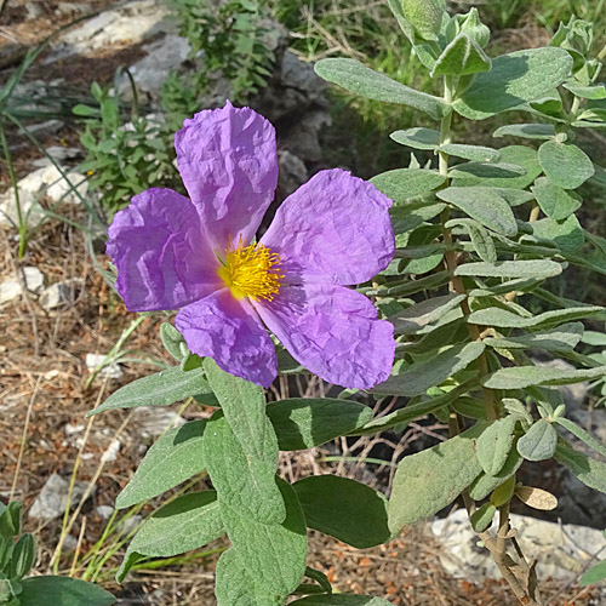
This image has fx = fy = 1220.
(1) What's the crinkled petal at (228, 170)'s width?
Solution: about 1.8 cm
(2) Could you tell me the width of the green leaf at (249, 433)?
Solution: about 1.3 cm
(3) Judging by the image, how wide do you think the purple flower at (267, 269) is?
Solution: about 5.6 cm
